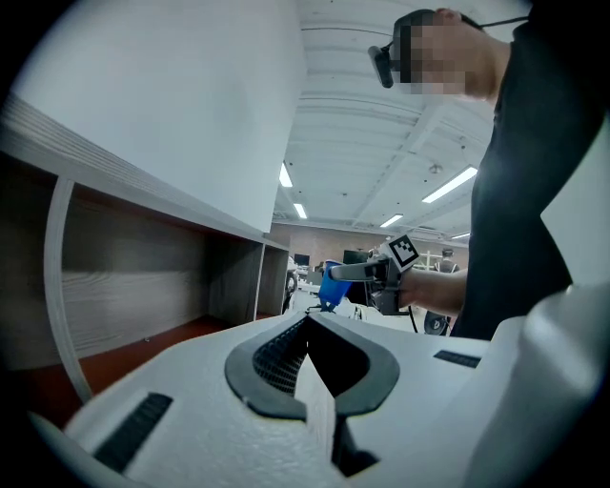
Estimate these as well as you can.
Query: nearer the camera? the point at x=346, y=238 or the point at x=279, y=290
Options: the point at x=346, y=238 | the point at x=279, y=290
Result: the point at x=279, y=290
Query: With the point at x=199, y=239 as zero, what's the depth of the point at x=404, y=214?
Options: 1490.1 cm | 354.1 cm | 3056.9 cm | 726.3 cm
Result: 354.1 cm
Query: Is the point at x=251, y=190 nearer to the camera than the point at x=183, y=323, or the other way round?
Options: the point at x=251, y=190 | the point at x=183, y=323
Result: the point at x=183, y=323
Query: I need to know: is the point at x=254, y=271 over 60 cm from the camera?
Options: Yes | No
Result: No
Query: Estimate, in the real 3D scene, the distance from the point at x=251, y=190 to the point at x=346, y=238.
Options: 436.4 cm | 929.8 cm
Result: 436.4 cm
